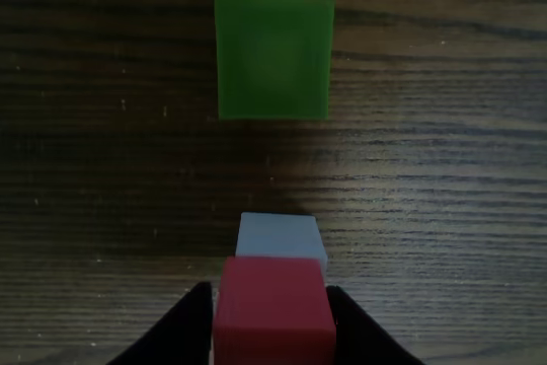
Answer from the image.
lateral offset of the bigger-looking red cube at (275, 330) from the gripper fingers? It's 0.3 cm to the right.
How much should the hand move in the plane perpendicular to the gripper's axis to point right at the green cube at (275, 31)? About 0.2 cm to the right and 7.3 cm up.
In the approach direction, what's the distance between the fingertips and the green cube at (275, 31)? 0.7 cm or so.
